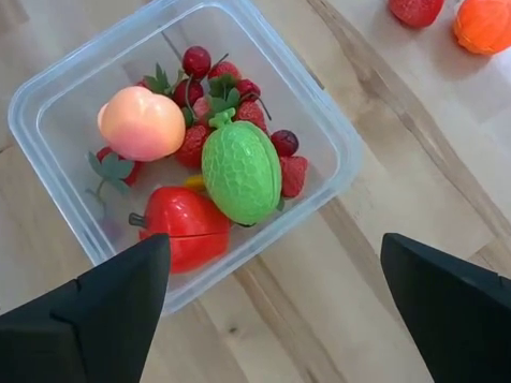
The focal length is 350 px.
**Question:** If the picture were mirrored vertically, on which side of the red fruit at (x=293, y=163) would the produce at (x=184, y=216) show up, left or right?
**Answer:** left

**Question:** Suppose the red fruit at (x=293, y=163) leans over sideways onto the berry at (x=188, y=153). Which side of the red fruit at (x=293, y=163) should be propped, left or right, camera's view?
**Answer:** left

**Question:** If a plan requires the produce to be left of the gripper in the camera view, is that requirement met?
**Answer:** yes

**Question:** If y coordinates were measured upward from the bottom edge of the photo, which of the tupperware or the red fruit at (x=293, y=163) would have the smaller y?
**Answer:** the red fruit

